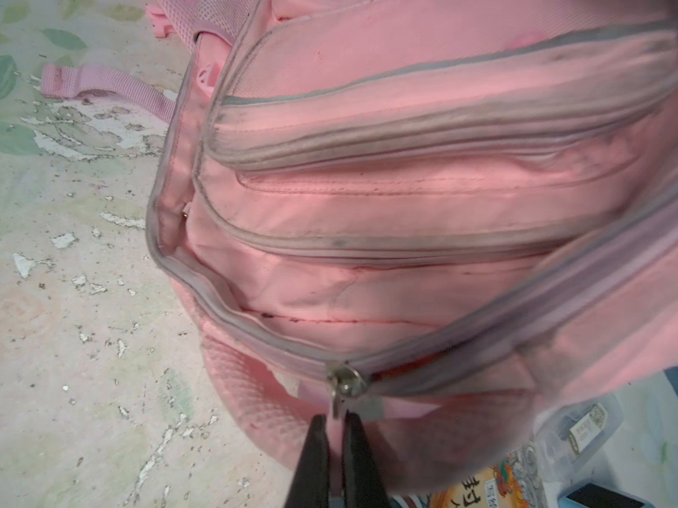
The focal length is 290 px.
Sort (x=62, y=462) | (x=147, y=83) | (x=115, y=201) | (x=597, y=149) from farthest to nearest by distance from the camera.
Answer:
1. (x=147, y=83)
2. (x=115, y=201)
3. (x=62, y=462)
4. (x=597, y=149)

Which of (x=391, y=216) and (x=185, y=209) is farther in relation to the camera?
(x=185, y=209)

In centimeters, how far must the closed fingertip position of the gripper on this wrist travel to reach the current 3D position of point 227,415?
14.1

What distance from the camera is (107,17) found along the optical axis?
24.3 centimetres

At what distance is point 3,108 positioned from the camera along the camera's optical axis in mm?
198

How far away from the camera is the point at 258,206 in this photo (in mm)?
140

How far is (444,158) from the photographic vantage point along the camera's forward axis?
4.47 inches

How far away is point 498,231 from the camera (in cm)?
10.5

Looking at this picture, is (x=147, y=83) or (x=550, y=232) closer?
(x=550, y=232)

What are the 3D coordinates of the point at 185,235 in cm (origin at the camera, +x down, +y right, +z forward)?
(-1.0, -8.8, 16.2)

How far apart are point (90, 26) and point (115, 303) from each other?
216mm

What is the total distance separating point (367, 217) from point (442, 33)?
77 mm

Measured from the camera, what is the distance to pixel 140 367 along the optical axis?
0.186 meters

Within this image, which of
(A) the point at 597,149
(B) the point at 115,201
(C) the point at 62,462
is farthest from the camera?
(B) the point at 115,201

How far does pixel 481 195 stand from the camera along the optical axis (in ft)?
0.363

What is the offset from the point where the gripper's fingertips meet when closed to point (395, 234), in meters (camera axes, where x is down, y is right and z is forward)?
(-0.061, 0.026, 0.024)

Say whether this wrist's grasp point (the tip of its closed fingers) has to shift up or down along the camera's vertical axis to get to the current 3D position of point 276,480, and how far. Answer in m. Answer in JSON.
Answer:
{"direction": "down", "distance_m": 0.098}

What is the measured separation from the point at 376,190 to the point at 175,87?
0.752ft

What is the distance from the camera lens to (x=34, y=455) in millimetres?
157

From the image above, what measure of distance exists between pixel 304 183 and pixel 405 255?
56 mm

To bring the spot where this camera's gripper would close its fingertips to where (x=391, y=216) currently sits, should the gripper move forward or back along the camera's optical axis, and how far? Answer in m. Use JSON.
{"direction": "forward", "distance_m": 0.026}

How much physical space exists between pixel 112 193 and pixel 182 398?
0.148 meters

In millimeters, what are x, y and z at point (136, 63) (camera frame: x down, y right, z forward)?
(-149, -170, 241)

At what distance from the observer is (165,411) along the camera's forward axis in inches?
7.30

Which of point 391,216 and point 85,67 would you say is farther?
point 85,67

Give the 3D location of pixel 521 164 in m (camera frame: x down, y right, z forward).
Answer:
(-0.030, 0.066, 0.106)

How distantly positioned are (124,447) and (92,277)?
0.106 metres
